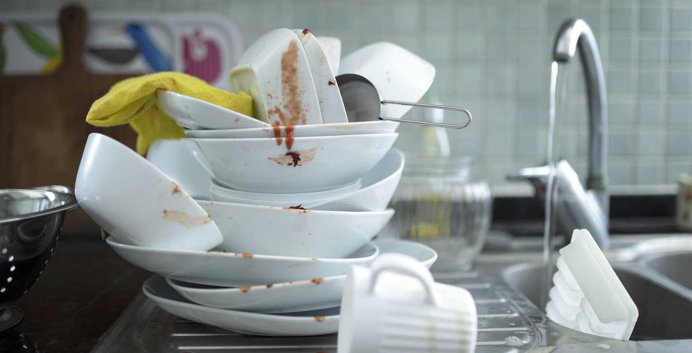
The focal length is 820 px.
the tilted white bowl @ (x=282, y=160)–the white shallow dish @ (x=237, y=264) distance: 0.094 metres.
camera range to the white shallow dish @ (x=237, y=264): 0.668 metres.
the tilted white bowl @ (x=282, y=160) range from camera: 0.689 metres.
point (x=468, y=209) camera distance: 1.014 metres.
real distance point (x=118, y=104) to point (x=137, y=211): 0.107 metres.
